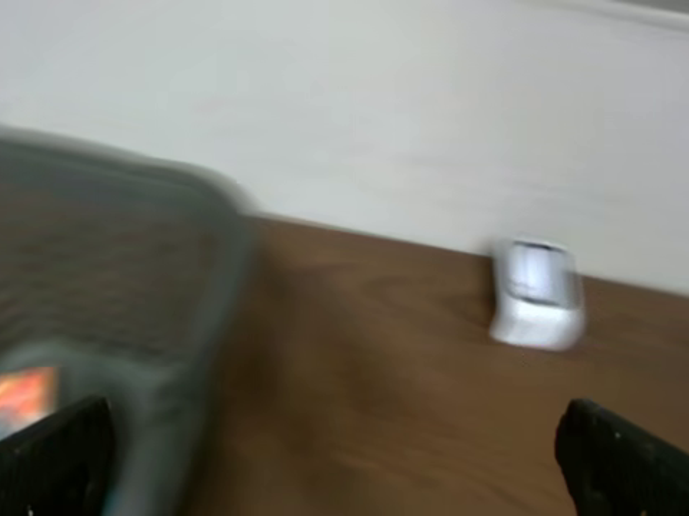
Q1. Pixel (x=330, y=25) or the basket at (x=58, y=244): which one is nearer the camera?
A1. The basket at (x=58, y=244), it seems.

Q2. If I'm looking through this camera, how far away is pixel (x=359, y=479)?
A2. Close to 18.8 inches.

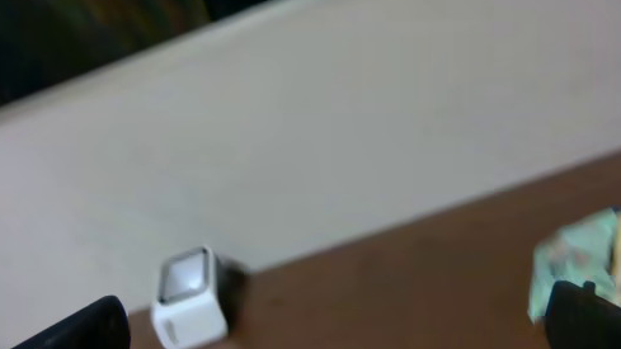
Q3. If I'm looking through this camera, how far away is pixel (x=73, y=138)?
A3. Close to 24.6 inches.

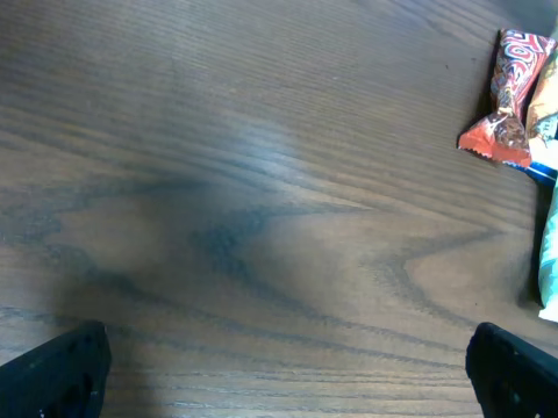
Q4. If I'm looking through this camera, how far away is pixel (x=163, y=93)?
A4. Close to 8.8 inches.

